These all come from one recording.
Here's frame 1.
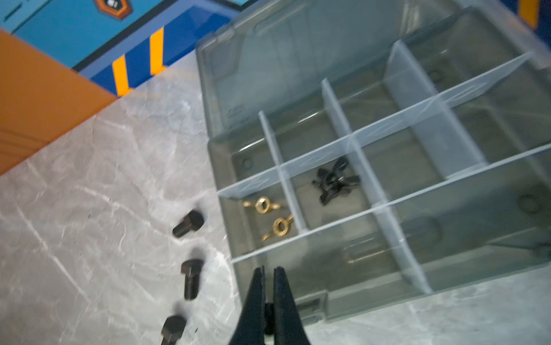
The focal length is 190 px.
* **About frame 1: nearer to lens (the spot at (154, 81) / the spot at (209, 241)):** spot at (209, 241)
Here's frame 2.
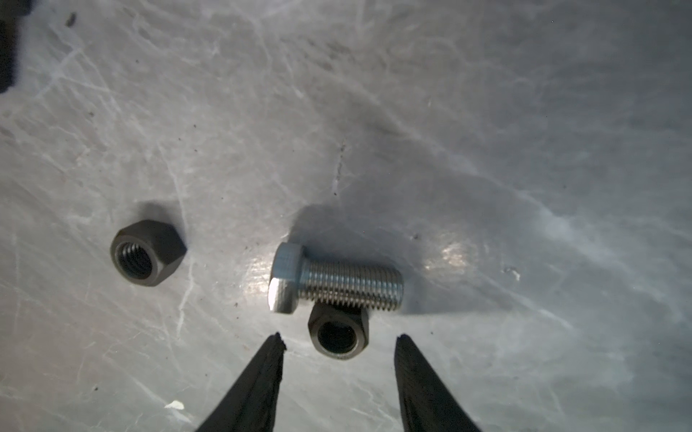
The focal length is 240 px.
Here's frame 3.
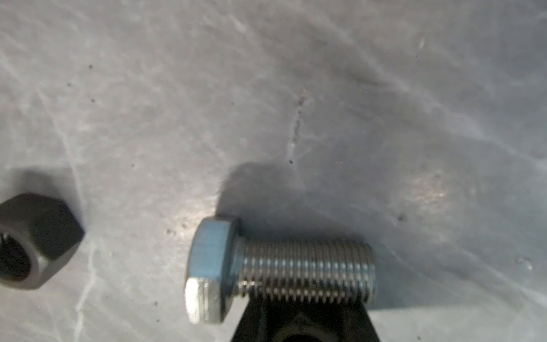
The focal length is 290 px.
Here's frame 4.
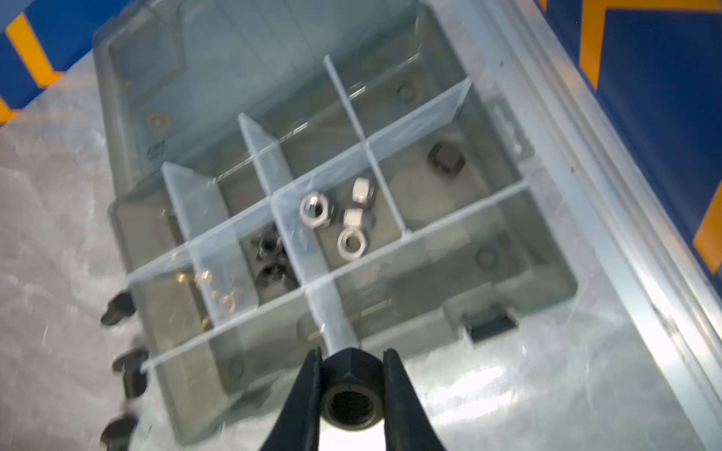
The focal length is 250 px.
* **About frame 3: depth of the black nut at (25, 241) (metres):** 0.095
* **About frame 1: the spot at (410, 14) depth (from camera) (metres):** 0.243
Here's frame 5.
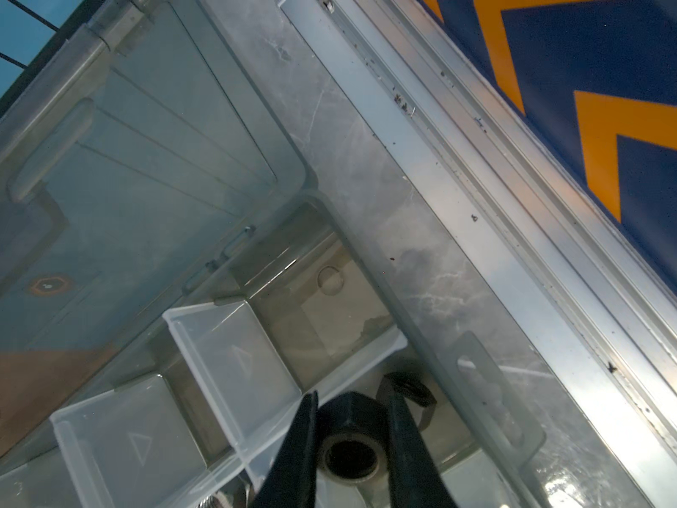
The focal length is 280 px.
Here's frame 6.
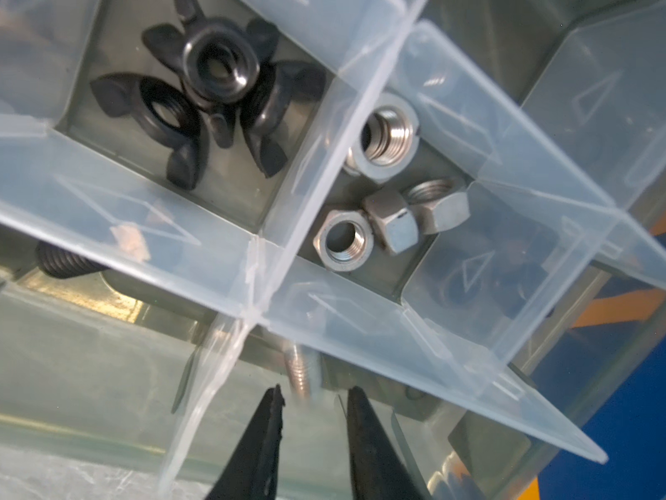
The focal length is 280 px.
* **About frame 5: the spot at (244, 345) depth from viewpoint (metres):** 0.144
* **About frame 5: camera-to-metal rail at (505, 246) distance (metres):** 0.152
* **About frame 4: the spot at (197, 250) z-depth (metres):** 0.191
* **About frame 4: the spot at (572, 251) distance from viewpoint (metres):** 0.186
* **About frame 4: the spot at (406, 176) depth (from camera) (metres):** 0.211
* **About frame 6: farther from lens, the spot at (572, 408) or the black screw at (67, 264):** spot at (572, 408)
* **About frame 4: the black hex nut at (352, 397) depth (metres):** 0.087
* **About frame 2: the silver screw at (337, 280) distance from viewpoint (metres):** 0.091
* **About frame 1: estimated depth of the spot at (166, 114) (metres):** 0.335
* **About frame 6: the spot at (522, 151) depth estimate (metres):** 0.074
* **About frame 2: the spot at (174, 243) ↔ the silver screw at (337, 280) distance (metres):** 0.076
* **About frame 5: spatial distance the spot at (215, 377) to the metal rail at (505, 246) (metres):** 0.153
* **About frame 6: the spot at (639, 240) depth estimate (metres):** 0.086
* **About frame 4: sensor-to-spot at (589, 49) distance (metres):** 0.214
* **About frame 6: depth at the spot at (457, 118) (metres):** 0.077
